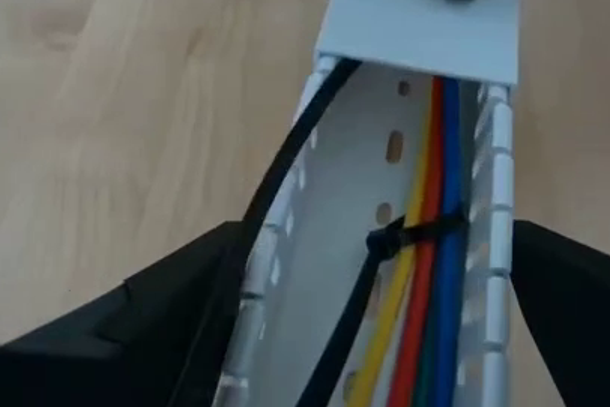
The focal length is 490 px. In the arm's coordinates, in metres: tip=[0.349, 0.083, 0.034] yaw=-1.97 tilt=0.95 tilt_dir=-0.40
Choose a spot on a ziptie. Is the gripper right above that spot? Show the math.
Ziptie: at (415, 238)
Spot straight below the gripper: (375, 287)
Gap right in the image ~ 0.011 m
Gap up in the image ~ 0.011 m
Image right, in the arm's axes = (cos(yaw), sin(yaw)) = (cos(-1.97), sin(-1.97)) = (-0.389, -0.921)
Image up, in the arm's axes = (-sin(yaw), cos(yaw)) = (0.921, -0.389)
Move = gap right * image right + gap up * image up = 0.011 * (-0.389, -0.921) + 0.011 * (0.921, -0.389) = (0.006, -0.014) m
Goal = tip + move = (0.349, 0.083) + (0.006, -0.014) = (0.355, 0.069) m
Length of the move = sqrt(0.006**2 + (-0.014)**2) = 0.015 m
Lined up (within 0.02 m)? 0.015 < 0.02, so yes
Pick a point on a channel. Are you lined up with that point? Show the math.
Channel: at (373, 170)
Spot straight below the gripper: (375, 287)
Gap right in the image ~ 0.001 m
Gap up in the image ~ 0.037 m
Image right, in the arm's axes = (cos(yaw), sin(yaw)) = (cos(-1.97), sin(-1.97)) = (-0.389, -0.921)
Image up, in the arm's axes = (-sin(yaw), cos(yaw)) = (0.921, -0.389)
Move = gap right * image right + gap up * image up = 0.001 * (-0.389, -0.921) + 0.037 * (0.921, -0.389) = (0.034, -0.015) m
Goal = tip + move = (0.349, 0.083) + (0.034, -0.015) = (0.383, 0.068) m
Length of the move = sqrt(0.034**2 + (-0.015)**2) = 0.037 m
Lined up (within 0.02 m)? 0.037 >= 0.02, so no
